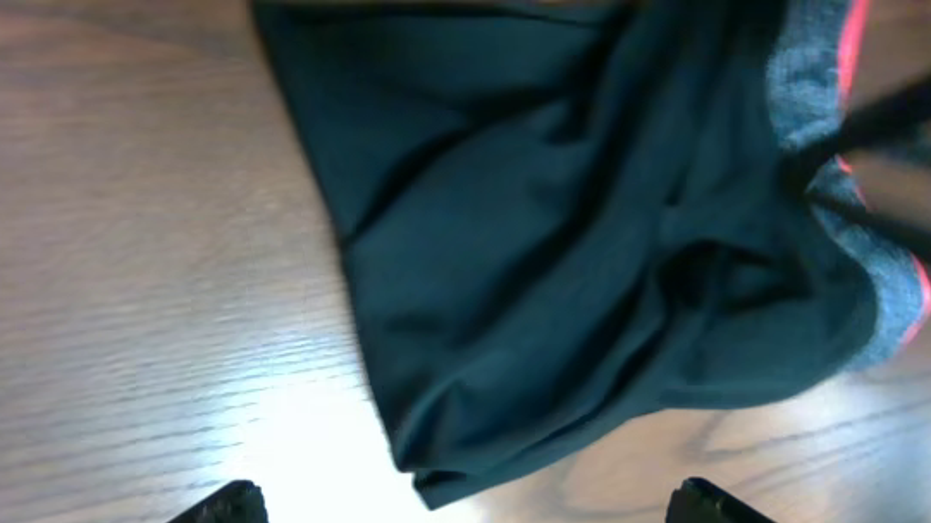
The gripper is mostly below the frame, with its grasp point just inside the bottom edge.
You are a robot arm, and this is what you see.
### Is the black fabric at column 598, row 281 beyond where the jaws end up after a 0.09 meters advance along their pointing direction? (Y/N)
Y

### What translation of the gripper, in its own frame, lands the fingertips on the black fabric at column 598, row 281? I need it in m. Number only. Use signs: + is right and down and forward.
(0.062, 0.034, 0.180)

